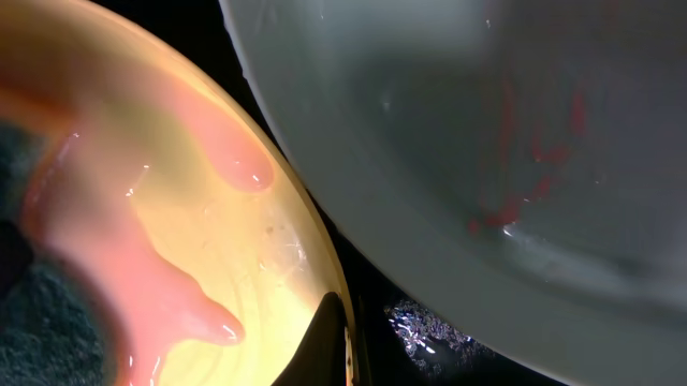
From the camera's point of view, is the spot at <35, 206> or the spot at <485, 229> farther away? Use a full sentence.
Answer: Ranking the spot at <485, 229> and the spot at <35, 206> by depth, the farther comes out as the spot at <35, 206>.
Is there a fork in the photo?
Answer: No
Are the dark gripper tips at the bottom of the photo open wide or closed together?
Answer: Closed or nearly closed
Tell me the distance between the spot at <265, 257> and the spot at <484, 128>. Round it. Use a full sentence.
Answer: The spot at <265, 257> and the spot at <484, 128> are 7 cm apart.
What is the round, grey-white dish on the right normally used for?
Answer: Holding or serving food
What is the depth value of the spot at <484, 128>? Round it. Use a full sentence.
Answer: Relative to the camera, the spot at <484, 128> sits at a depth of 8 cm.
